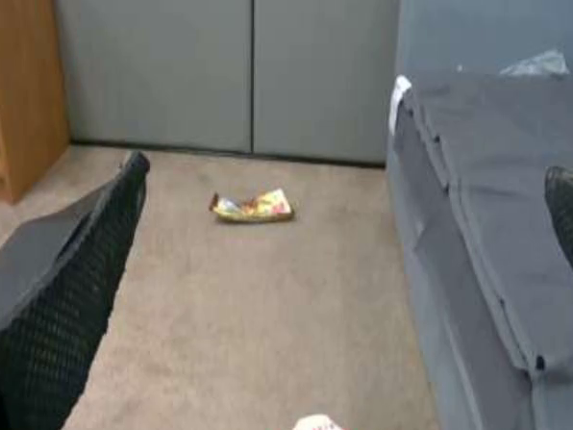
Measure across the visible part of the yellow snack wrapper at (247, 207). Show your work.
True span ≈ 19.0 cm
Opposite edges: (210, 210), (289, 204)
Apparent span = √((289 - 210)² + (210 - 204)²) = 79 px
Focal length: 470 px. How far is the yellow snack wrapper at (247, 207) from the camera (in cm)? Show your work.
Depth = focal length · true span / apparent span = 470 · 19.0 / 79 = 113.0 cm
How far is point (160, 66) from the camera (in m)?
1.336
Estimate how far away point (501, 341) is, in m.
0.390
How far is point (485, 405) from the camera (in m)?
0.405
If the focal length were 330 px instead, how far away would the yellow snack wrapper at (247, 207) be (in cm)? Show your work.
Depth = focal length · true span / apparent span = 330 · 19.0 / 79 = 79.4 cm
